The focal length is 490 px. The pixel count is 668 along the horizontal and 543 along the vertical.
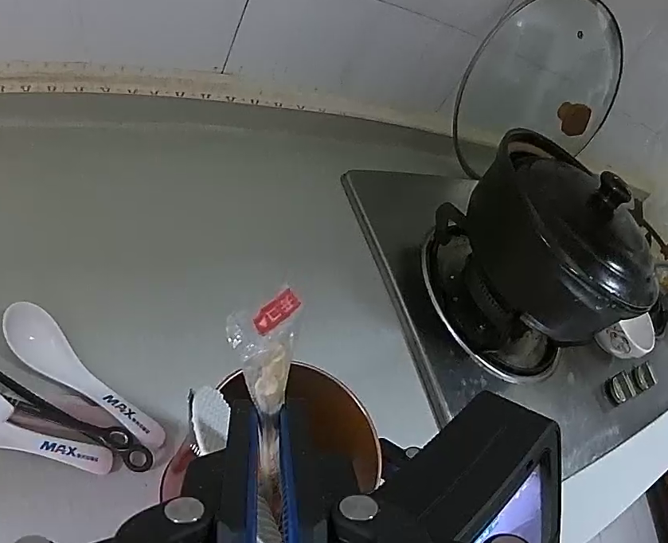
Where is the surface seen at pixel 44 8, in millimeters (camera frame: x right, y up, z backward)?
(-238, 233, -323)

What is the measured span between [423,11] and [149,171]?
0.329m

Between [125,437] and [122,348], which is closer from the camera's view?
[125,437]

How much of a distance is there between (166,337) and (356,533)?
0.973ft

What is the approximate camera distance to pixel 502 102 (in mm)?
614

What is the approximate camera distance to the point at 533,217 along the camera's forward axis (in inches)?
14.18

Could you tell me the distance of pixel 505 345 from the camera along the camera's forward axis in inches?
18.81

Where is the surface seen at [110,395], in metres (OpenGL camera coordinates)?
(-0.143, -0.080, -0.285)

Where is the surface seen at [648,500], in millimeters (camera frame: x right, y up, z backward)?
(1243, -836, -1438)

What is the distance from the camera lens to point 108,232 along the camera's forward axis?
370 mm

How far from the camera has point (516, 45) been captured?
1.749 ft

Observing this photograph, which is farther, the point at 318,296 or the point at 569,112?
the point at 569,112

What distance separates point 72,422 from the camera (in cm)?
26.4

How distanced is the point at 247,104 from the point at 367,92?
0.487ft

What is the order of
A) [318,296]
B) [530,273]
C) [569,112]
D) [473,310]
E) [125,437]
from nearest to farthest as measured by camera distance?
[125,437]
[530,273]
[318,296]
[473,310]
[569,112]

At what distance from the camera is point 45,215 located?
1.151ft

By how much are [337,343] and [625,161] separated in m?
0.815

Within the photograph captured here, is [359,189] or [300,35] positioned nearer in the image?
[300,35]

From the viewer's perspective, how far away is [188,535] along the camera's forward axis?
0.231 feet

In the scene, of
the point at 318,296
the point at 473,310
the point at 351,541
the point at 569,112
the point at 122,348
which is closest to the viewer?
the point at 351,541

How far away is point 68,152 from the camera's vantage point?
1.298 ft

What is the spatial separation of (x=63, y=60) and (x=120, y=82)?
61mm

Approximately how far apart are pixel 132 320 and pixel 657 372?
71.6cm
